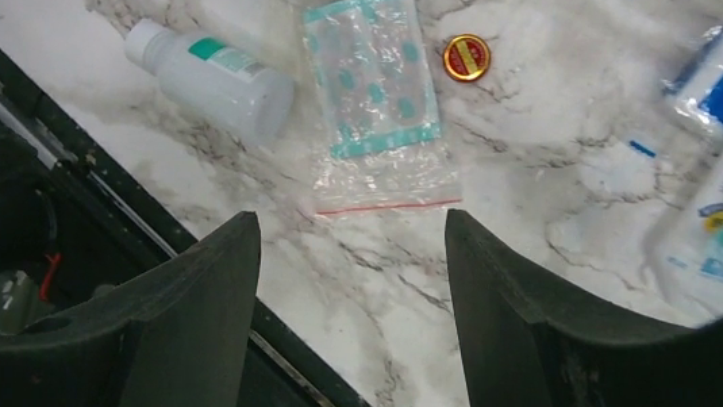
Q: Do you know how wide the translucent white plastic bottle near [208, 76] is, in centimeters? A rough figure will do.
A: 4
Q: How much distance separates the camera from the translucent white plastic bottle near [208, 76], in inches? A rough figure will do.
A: 11
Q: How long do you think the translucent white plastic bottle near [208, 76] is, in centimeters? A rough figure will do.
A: 10
